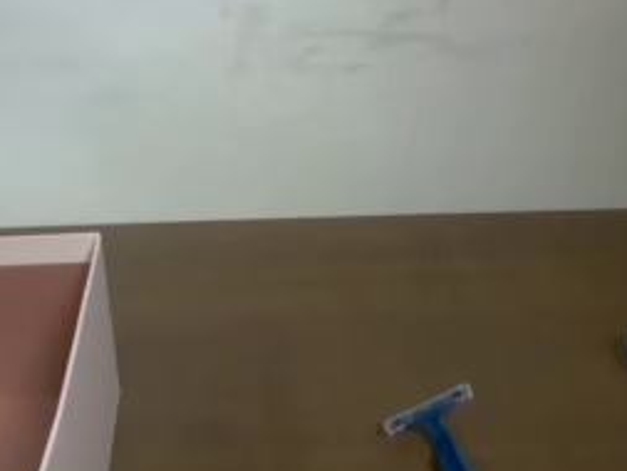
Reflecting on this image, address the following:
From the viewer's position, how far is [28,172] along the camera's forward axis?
0.603 meters

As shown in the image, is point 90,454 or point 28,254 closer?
point 90,454

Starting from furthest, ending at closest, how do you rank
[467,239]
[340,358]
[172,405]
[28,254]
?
[467,239] → [340,358] → [172,405] → [28,254]

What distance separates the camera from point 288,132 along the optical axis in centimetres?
61.0

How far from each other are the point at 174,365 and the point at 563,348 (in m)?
0.219

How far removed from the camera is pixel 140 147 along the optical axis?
604 mm

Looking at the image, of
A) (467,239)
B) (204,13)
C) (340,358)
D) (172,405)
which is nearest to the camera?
(172,405)

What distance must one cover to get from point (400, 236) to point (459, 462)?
0.885ft

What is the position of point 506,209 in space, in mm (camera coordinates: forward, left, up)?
(656, -148, 19)

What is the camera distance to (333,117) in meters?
0.609

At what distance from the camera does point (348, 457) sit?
0.373m

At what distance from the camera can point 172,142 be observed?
0.605m

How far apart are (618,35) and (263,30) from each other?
0.247 meters

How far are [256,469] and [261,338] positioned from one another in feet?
0.382

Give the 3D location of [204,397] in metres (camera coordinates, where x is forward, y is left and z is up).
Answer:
(0.414, 0.058, -0.085)

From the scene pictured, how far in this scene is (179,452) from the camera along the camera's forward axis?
14.64 inches

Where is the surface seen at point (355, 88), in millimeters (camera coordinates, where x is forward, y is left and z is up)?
(602, -28, 105)

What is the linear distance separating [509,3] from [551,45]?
0.045 metres

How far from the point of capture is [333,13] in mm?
577

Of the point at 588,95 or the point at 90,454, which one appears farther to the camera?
the point at 588,95

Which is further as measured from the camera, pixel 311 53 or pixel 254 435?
pixel 311 53

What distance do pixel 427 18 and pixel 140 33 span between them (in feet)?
0.655

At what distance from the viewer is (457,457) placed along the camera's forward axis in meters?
0.360
